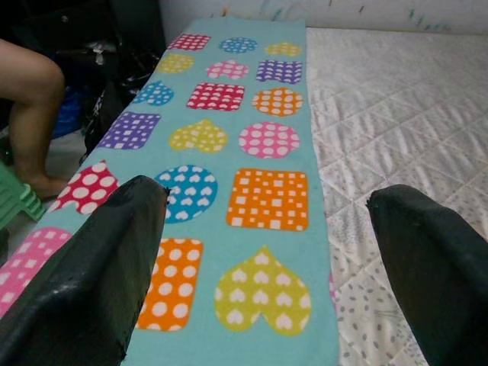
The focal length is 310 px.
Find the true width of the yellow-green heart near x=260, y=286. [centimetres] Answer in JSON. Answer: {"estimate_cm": 12.2}
